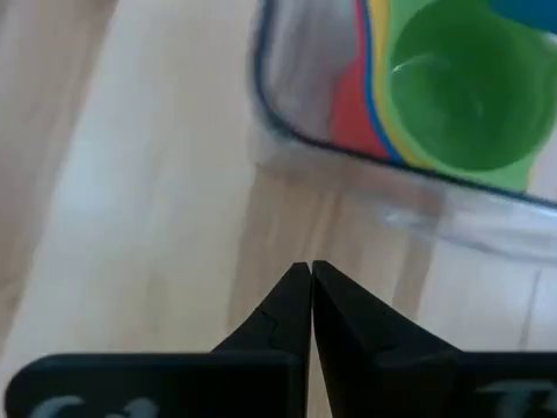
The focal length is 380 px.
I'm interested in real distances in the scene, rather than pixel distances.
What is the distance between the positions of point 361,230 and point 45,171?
0.16m

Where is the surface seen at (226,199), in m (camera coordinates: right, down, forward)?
(-0.026, -0.005, 0.189)

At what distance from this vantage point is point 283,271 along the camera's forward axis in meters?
0.19

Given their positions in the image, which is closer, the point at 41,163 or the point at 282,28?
the point at 41,163

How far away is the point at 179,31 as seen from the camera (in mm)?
190

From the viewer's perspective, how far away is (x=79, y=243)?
174 millimetres

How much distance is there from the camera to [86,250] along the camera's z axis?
0.17 m

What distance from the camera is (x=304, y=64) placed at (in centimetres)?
20.1

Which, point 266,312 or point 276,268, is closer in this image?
point 266,312

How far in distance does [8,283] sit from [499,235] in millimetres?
256

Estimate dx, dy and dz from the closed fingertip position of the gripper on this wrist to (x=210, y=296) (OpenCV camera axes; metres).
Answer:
(-0.043, 0.023, 0.075)

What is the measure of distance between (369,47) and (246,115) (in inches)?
2.85

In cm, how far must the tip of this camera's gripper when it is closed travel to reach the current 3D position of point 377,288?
10.4

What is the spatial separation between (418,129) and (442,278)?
8.3cm

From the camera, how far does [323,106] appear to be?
0.20m

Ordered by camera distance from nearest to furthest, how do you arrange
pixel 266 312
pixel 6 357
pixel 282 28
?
pixel 266 312 → pixel 6 357 → pixel 282 28

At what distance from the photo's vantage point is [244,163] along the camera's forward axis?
0.19m

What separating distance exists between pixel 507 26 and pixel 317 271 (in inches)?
5.22

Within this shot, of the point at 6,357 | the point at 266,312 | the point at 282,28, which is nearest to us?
the point at 266,312

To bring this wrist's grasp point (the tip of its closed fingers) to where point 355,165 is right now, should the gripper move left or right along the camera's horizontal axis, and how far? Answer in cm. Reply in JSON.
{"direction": "right", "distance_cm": 3.2}

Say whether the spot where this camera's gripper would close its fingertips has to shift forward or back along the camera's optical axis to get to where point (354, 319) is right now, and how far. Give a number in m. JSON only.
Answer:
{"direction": "back", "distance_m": 0.040}

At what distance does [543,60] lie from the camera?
0.15 m

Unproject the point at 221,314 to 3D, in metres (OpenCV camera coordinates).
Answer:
(-0.028, 0.052, 0.185)

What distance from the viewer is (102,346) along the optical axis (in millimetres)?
174

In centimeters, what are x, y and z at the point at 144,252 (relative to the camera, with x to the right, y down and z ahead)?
(-6.4, 2.1, 18.0)

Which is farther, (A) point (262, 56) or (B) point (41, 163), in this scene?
(A) point (262, 56)

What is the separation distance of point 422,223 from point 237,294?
0.356ft
